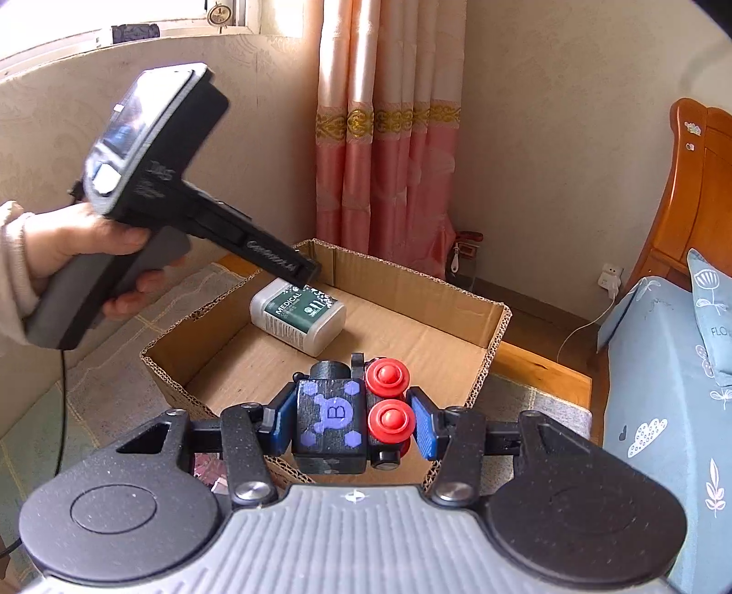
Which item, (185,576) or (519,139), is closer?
(185,576)

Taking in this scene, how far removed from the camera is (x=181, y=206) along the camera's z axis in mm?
152

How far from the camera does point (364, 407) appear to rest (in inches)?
4.83

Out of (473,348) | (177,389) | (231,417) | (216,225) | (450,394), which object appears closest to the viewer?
(231,417)

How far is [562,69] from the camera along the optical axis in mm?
716

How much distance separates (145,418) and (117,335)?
0.154m

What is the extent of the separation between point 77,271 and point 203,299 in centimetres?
29.0

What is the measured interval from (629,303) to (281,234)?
3.435ft

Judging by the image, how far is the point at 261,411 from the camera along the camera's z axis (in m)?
0.103

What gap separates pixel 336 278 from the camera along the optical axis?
1.394 feet

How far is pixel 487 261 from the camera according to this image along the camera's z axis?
49.81 inches

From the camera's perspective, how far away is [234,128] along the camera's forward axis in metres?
0.460

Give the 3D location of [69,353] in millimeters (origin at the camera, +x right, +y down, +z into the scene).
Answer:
(-369, 52, 328)

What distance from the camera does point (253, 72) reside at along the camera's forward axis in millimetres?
433

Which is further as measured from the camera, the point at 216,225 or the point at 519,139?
the point at 519,139

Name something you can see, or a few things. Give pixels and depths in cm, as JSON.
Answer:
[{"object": "cloth", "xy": [137, 379], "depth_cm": 32.2}]

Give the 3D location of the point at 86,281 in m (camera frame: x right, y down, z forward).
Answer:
(-0.149, -0.018, 0.147)

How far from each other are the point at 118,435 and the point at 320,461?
0.932 ft
